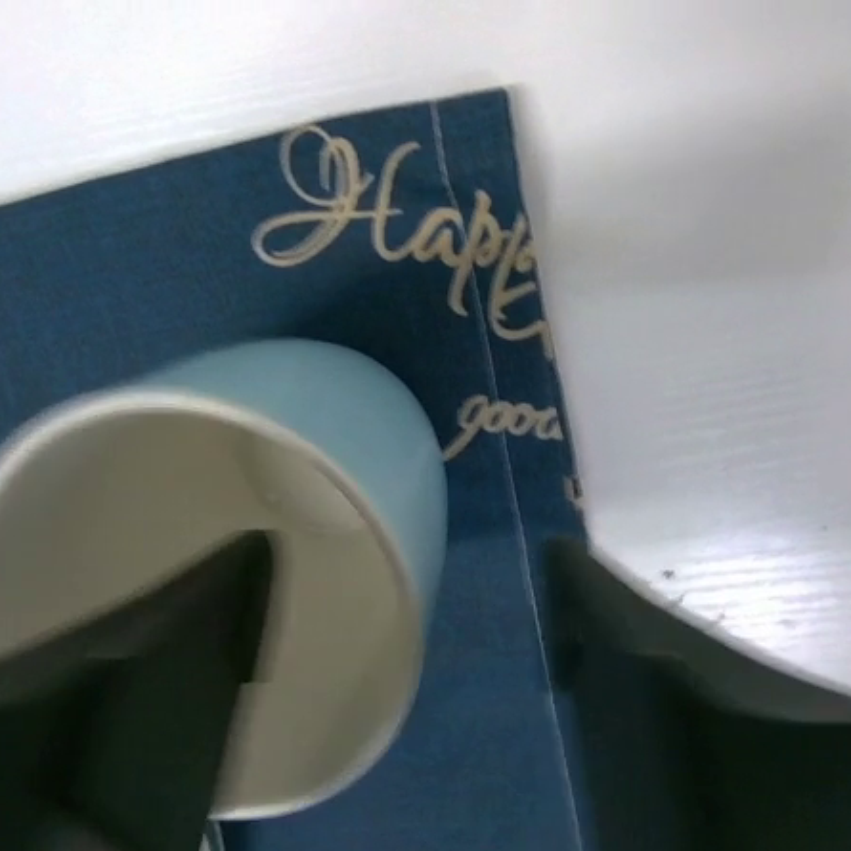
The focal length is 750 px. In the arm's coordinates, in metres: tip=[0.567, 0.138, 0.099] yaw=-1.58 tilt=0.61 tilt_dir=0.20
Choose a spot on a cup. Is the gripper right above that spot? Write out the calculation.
Cup: pixel (50, 555)
Spot straight below the gripper: (448, 462)
Error right in the picture ≈ -0.066 m
Error up in the picture ≈ 0.002 m
Picture right, in the arm's axes = (cos(yaw), sin(yaw)) = (cos(-1.58), sin(-1.58)) = (-0.009, -1.000)
Picture up, in the arm's axes = (-sin(yaw), cos(yaw)) = (1.000, -0.009)
Move = error right × picture right + error up × picture up = -0.066 × (-0.009, -1.000) + 0.002 × (1.000, -0.009) = (0.003, 0.066) m
Target = tip + move = (0.567, 0.138) + (0.003, 0.066) = (0.570, 0.204) m
Length of the move = √(0.003² + 0.066²) = 0.066 m
Lined up (within 0.02 m)? 0.066 ≥ 0.02, so no
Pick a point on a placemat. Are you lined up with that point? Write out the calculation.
Placemat: pixel (370, 230)
Spot straight below the gripper: (448, 462)
Error right in the picture ≈ -0.023 m
Error up in the picture ≈ 0.062 m
Picture right, in the arm's axes = (cos(yaw), sin(yaw)) = (cos(-1.58), sin(-1.58)) = (-0.009, -1.000)
Picture up, in the arm's axes = (-sin(yaw), cos(yaw)) = (1.000, -0.009)
Move = error right × picture right + error up × picture up = -0.023 × (-0.009, -1.000) + 0.062 × (1.000, -0.009) = (0.062, 0.022) m
Target = tip + move = (0.567, 0.138) + (0.062, 0.022) = (0.629, 0.160) m
Length of the move = √(0.062² + 0.022²) = 0.066 m
Lined up (within 0.02 m)? 0.066 ≥ 0.02, so no
